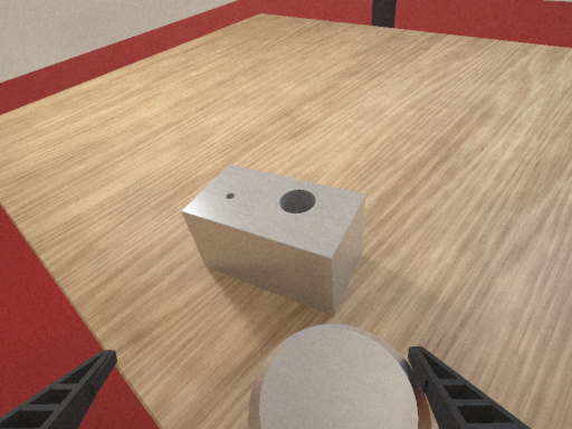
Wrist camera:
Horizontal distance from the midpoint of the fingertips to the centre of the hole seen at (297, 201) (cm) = 15
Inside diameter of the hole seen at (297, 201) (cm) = 3
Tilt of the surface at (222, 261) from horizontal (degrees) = 90
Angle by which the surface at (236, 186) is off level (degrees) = 0
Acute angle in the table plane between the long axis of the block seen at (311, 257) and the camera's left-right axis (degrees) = 28
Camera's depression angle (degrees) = 43
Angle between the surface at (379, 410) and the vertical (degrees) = 90
